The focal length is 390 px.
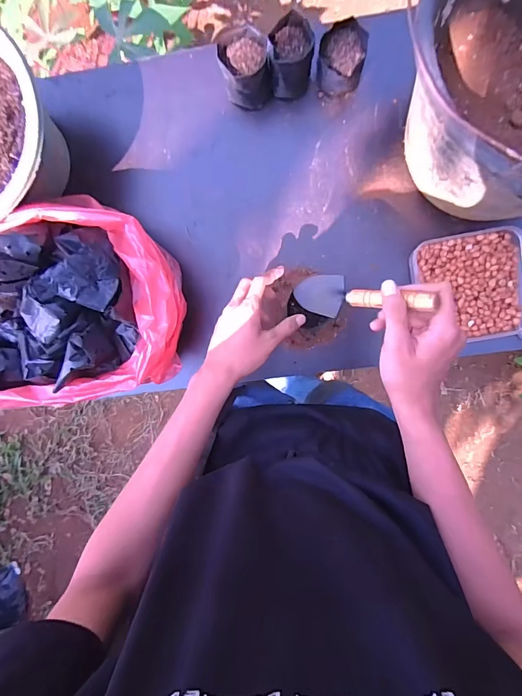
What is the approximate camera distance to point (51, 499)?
4.843ft

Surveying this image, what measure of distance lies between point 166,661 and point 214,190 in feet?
1.847

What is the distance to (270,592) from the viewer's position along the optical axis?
9.54 inches

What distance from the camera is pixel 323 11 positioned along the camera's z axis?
1.221 meters

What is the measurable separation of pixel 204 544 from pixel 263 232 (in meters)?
0.453

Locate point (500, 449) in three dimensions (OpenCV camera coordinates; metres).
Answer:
(0.853, 0.360, 1.387)

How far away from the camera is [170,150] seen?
23.31 inches

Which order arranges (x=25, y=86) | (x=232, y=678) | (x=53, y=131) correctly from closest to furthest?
(x=232, y=678) → (x=25, y=86) → (x=53, y=131)

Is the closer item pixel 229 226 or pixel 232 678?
pixel 232 678

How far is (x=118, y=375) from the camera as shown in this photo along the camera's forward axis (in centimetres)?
49.9

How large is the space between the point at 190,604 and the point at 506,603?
11.27 inches

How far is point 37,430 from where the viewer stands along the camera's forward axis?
4.825 ft

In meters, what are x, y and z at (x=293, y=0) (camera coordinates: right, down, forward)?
(0.098, -1.072, 1.214)

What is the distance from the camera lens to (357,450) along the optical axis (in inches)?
17.80

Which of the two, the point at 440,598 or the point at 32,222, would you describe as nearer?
the point at 440,598

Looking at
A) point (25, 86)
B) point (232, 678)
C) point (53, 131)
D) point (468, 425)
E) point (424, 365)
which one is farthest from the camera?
point (468, 425)

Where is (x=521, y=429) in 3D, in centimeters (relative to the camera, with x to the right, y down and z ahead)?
(91.7, 28.6, 137.3)

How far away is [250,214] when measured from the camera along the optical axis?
599mm

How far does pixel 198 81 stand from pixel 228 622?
2.138 ft

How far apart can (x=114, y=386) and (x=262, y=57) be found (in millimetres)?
461

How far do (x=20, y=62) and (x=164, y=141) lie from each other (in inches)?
7.56

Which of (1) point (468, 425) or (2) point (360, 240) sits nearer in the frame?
(2) point (360, 240)

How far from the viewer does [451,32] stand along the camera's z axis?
472 millimetres
